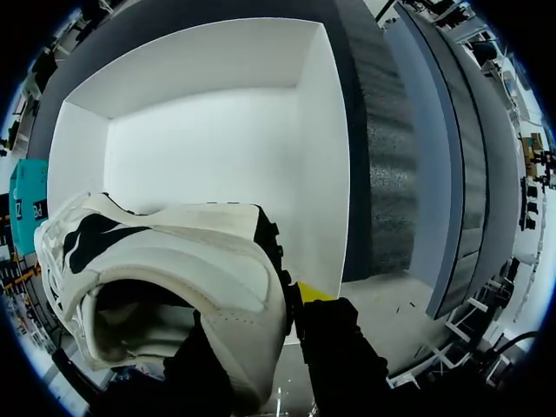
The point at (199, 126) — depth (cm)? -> Its depth is about 23.8 cm.
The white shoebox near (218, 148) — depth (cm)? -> Its depth is about 24.4 cm.
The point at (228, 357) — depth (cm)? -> Its depth is about 5.2 cm.
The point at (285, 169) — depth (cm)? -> Its depth is about 25.3 cm.
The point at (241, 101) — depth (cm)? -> Its depth is about 23.7 cm.
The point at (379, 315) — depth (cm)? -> Its depth is about 119.6 cm.
